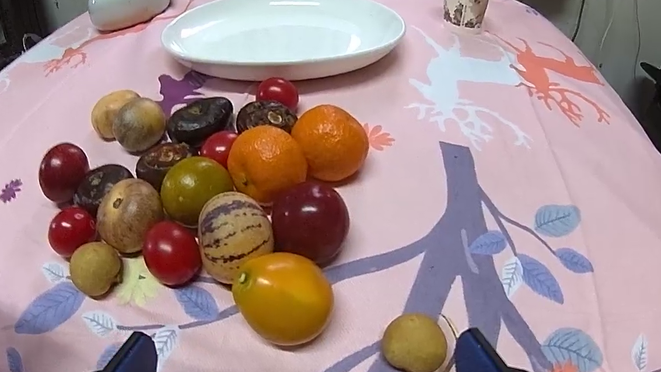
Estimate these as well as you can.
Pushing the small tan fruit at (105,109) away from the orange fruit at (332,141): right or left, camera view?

left

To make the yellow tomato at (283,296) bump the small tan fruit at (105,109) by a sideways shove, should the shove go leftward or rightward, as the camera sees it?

leftward

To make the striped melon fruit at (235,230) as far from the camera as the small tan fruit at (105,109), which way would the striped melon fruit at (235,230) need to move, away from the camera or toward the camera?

away from the camera

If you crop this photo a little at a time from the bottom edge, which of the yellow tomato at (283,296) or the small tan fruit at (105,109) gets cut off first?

the yellow tomato

